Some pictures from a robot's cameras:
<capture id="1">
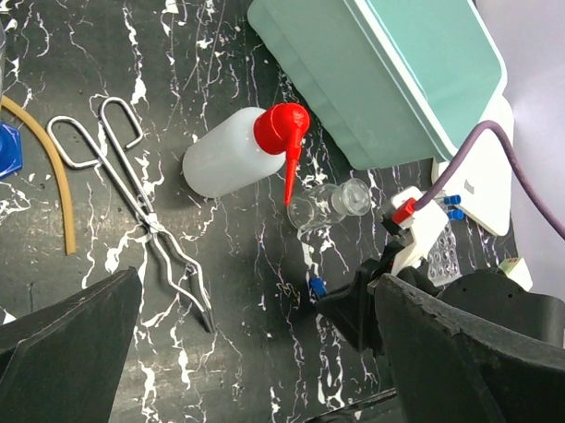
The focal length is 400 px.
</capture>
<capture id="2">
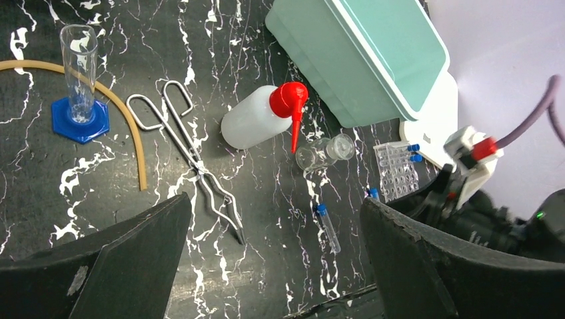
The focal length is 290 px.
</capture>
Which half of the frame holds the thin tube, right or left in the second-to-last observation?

right

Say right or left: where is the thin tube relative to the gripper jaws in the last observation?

left

